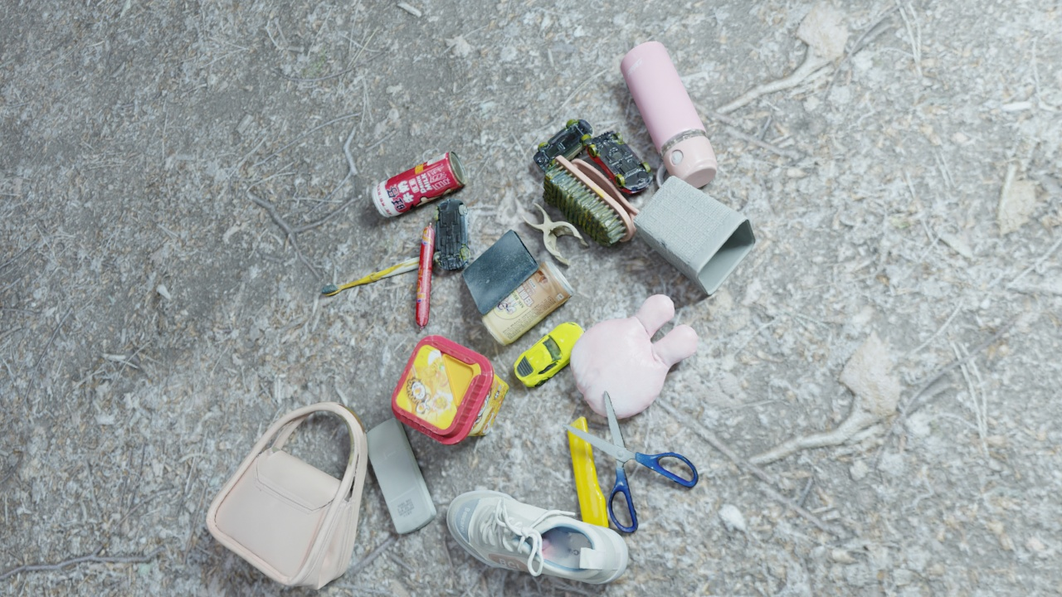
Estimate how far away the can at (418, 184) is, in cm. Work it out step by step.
Opposite edges: (374, 204), (462, 166)
True size across the line of sight ≈ 13.9 cm
Apparent size = √((462 − 374)² + (204 − 166)²) = 96 px
Focal length ≈ 760 px
Distance = focal length × true size ÷ apparent size = 760 × 13.9 ÷ 96 = 110.0 cm
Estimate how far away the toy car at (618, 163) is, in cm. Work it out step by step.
Opposite edges: (593, 137), (644, 190)
True size across the line of sight ≈ 9.8 cm
Apparent size = √((644 − 593)² + (190 − 137)²) = 74 px
Distance = focal length × true size ÷ apparent size = 760 × 9.8 ÷ 74 = 100.6 cm
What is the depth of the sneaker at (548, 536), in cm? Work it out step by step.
Opposite edges: (446, 515), (626, 566)
True size across the line of sight ≈ 22.1 cm
Apparent size = √((626 − 446)² + (566 − 515)²) = 187 px
Distance = focal length × true size ÷ apparent size = 760 × 22.1 ÷ 187 = 89.8 cm
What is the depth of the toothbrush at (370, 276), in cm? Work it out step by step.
Opposite edges: (321, 292), (418, 262)
True size across the line of sight ≈ 14.9 cm
Apparent size = √((418 − 321)² + (292 − 262)²) = 102 px
Distance = focal length × true size ÷ apparent size = 760 × 14.9 ÷ 102 = 111.0 cm
